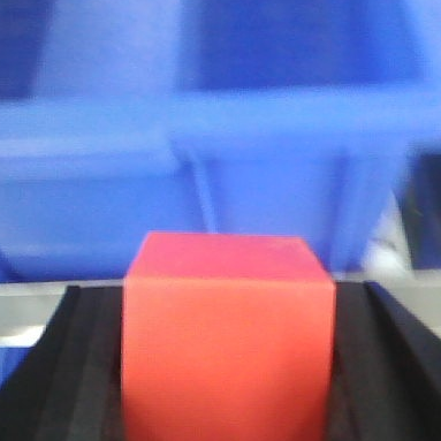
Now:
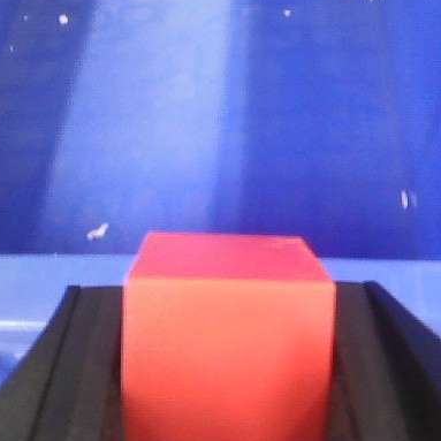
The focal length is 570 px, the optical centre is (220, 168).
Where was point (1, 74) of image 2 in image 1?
out of view
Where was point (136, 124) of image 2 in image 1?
[101, 68]
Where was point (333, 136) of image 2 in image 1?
[274, 71]
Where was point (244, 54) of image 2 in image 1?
[197, 7]
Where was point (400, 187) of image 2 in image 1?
hidden
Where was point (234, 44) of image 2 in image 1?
out of view
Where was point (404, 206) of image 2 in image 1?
hidden
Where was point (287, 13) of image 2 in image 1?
out of view
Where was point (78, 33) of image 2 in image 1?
out of view
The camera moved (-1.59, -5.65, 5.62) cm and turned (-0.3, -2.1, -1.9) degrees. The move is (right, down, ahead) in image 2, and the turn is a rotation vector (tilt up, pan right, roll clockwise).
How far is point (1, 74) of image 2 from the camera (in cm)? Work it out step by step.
In image 1: out of view, so can't triangulate
Depth by eye: about 46.1 cm
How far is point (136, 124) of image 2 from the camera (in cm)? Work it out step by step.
In image 1: (101, 68)
Lens distortion: small
Without the rotation = (101, 68) rotated by (0.3, 2.1, 1.9) degrees = (126, 62)
Parallax in y = 62 - 124 = -62 px
Pixels from centre = 62 - 168 = -106 px
Depth = (focal length * move down - pixels from centre * move ahead) / parallax = (570 * (-5.65) - (-106) * 5.62) / (-62) = (-3220.5 - (-595.72)) / (-62) = -2624.78 / (-62) = 42.3 cm
